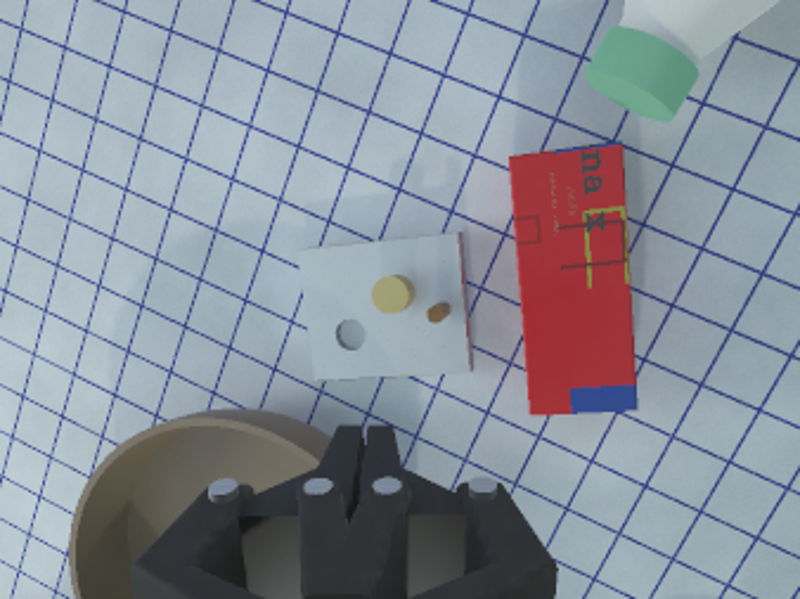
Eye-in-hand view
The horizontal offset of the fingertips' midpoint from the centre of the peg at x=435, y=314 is 0.8 inches.
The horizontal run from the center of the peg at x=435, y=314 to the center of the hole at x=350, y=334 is 1.5 inches.
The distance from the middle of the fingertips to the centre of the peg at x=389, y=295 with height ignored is 1.3 inches.
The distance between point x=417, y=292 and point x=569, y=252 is 2.3 inches.
